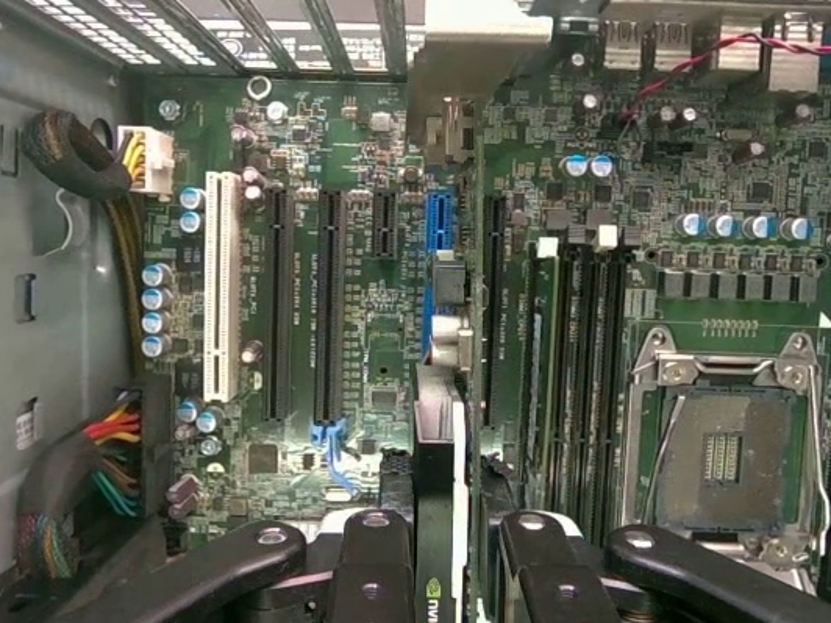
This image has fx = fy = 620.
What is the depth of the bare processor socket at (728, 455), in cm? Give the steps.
True span ≈ 5.8 cm
Edges: (724, 531), (732, 388)
Span in pixels = sqrt((732 - 724)^2 + (531 - 388)^2) = 143 px
Distance from the camera = focal length * true span / span in pixels = 620 * 5.8 / 143 = 25.1 cm
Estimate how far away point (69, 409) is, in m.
0.207
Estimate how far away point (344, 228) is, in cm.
23.8
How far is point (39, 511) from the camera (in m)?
0.177
